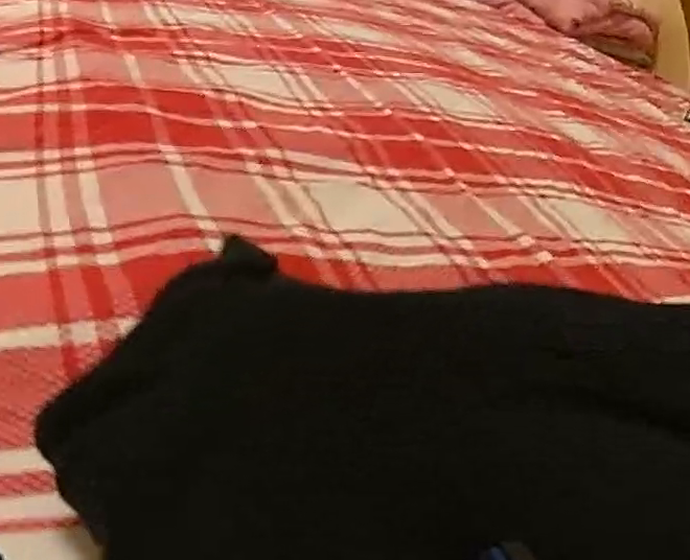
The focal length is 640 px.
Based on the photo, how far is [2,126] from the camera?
0.907 feet

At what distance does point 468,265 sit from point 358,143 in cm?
11.9

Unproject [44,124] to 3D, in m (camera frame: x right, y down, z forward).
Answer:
(-0.145, -0.081, 0.287)

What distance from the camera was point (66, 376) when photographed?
0.539 feet

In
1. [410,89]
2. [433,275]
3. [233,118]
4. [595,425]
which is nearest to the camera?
[595,425]

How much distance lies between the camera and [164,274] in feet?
0.702

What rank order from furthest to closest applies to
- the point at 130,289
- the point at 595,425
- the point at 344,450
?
the point at 130,289
the point at 595,425
the point at 344,450

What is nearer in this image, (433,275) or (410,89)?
(433,275)

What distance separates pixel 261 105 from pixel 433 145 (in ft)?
0.362

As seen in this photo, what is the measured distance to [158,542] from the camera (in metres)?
0.102

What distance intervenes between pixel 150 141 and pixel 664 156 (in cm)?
57.8

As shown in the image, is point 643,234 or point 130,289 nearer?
point 130,289

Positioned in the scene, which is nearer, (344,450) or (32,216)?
(344,450)

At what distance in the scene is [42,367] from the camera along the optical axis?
6.50 inches

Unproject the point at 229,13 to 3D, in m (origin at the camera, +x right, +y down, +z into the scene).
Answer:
(-0.102, -0.264, 0.581)

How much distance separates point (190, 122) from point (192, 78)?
7.6 cm

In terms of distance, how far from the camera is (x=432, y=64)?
0.606 meters

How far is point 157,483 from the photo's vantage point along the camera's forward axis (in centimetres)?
10.9

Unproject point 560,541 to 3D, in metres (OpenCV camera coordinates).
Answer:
(0.047, 0.052, 0.120)

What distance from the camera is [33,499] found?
0.131 metres

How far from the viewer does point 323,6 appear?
733 mm

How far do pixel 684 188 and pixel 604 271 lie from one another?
31.6 centimetres

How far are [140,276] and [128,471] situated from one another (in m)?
0.111
